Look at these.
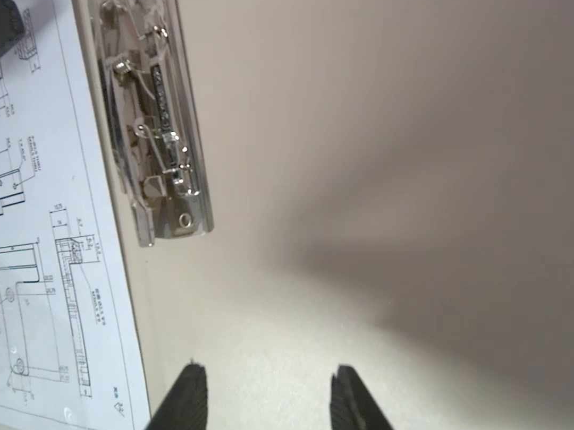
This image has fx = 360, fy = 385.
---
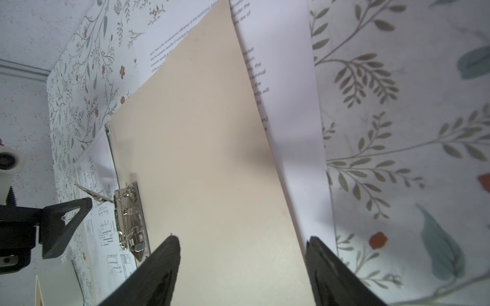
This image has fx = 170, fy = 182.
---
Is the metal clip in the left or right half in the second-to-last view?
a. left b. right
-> a. left
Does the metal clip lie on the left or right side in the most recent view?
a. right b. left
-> b. left
